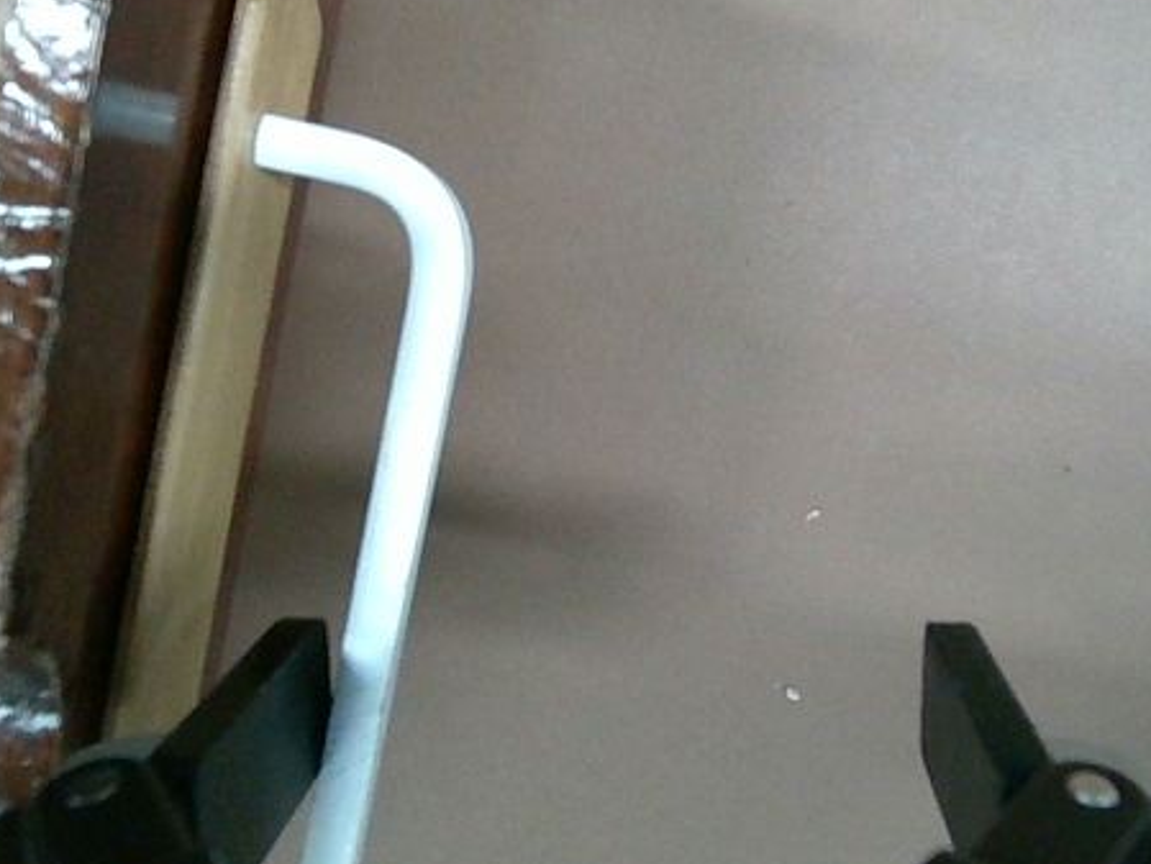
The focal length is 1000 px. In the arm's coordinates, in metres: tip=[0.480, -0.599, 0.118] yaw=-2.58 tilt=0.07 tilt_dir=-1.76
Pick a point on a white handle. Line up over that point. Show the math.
White handle: pixel (293, 147)
Where the gripper would land: (636, 497)
Error right in the image ≈ -0.045 m
Error up in the image ≈ 0.085 m
Image right, in the arm's axes = (cos(yaw), sin(yaw)) = (cos(-2.58), sin(-2.58)) = (-0.846, -0.533)
Image up, in the arm's axes = (-sin(yaw), cos(yaw)) = (0.533, -0.846)
Move = error right · image right + error up · image up = -0.045 · (-0.846, -0.533) + 0.085 · (0.533, -0.846) = (0.083, -0.048) m
Goal = tip + move = (0.480, -0.599) + (0.083, -0.048) = (0.563, -0.647) m
Distance to move = √(0.083² + (-0.048)²) = 0.096 m
Lined up to begin with (within 0.02 m)? 0.096 ≥ 0.02, so no
